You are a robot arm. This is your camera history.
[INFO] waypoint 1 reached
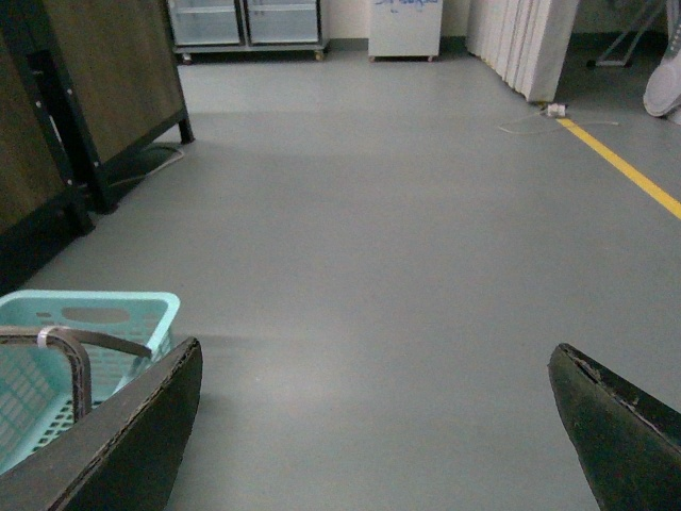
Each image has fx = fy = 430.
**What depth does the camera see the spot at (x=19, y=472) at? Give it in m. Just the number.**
0.061

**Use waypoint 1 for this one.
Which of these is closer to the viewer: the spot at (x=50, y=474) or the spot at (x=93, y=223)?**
spot at (x=50, y=474)

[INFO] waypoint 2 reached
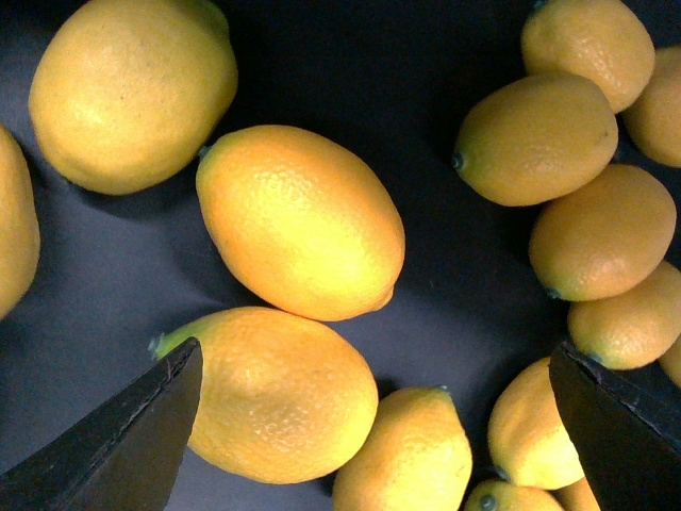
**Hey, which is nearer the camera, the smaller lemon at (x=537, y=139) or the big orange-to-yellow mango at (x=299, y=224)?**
big orange-to-yellow mango

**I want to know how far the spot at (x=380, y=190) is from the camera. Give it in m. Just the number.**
0.157

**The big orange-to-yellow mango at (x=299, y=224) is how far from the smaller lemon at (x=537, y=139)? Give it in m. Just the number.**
0.122

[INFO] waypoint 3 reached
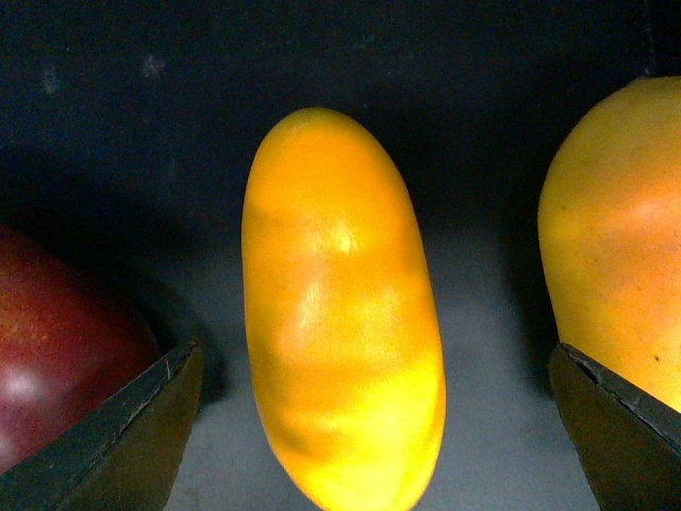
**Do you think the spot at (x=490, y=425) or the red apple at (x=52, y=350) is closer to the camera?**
red apple at (x=52, y=350)

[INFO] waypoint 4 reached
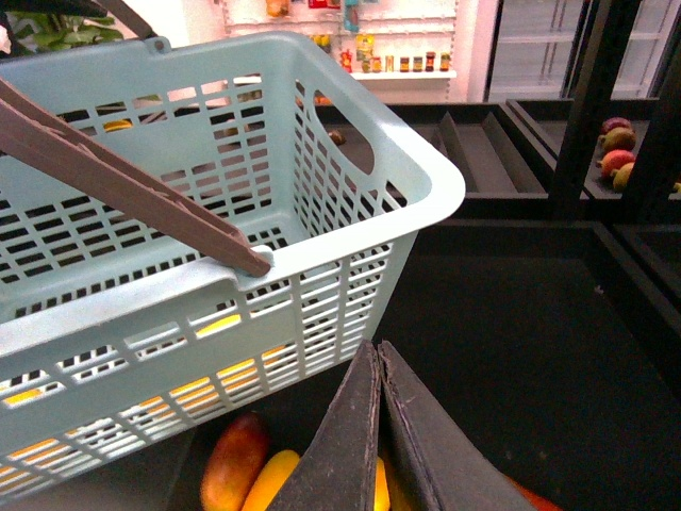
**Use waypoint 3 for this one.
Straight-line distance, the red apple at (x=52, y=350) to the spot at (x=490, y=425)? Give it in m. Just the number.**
0.142

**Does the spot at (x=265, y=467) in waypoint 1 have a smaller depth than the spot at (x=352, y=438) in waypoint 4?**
no

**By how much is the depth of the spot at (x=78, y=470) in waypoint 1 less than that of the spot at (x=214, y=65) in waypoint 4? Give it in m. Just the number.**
0.317

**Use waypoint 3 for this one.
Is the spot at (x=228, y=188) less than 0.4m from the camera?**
yes

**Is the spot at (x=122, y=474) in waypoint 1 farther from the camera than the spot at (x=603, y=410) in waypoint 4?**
no

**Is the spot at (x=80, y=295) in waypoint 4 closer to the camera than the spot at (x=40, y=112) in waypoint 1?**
yes

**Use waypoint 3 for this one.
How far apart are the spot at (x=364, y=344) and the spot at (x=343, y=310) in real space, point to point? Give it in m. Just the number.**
0.010

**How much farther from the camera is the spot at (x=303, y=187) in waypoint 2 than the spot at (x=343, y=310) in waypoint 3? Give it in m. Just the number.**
0.031

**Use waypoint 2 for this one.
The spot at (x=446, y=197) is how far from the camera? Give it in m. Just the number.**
0.226

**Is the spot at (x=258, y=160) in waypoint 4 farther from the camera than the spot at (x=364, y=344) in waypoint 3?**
yes

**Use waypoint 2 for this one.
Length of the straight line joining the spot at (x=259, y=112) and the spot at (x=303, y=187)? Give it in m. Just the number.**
0.067

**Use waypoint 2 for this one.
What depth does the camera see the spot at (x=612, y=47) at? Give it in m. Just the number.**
0.216

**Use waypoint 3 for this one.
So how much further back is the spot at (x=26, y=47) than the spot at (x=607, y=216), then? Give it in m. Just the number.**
0.042

